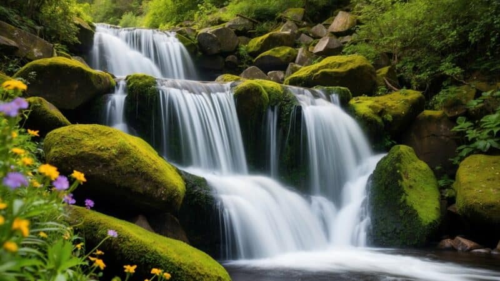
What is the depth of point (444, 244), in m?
6.820
